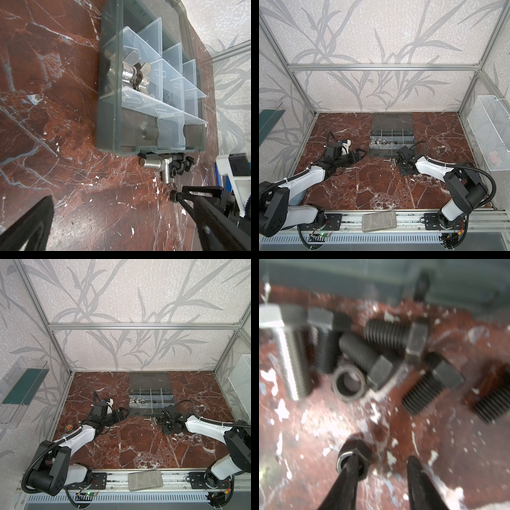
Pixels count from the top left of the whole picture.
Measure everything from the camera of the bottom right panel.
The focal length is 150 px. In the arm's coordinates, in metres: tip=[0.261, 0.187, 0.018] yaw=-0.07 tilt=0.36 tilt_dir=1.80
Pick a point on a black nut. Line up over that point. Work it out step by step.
Black nut: pixel (361, 450)
Where the gripper would land: (381, 452)
Error right in the picture ≈ -0.012 m
Error up in the picture ≈ 0.005 m
Picture right, in the arm's axes = (cos(yaw), sin(yaw)) = (cos(-0.07), sin(-0.07)) = (0.998, -0.070)
Picture up, in the arm's axes = (-sin(yaw), cos(yaw)) = (0.070, 0.998)
Move = error right × picture right + error up × picture up = -0.012 × (0.998, -0.070) + 0.005 × (0.070, 0.998) = (-0.012, 0.006) m
New position = tip + move = (0.261, 0.187) + (-0.012, 0.006) = (0.249, 0.193) m
Distance to move = √((-0.012)² + 0.006²) = 0.013 m
Lined up before the move (within 0.02 m)? 0.013 < 0.02, so yes
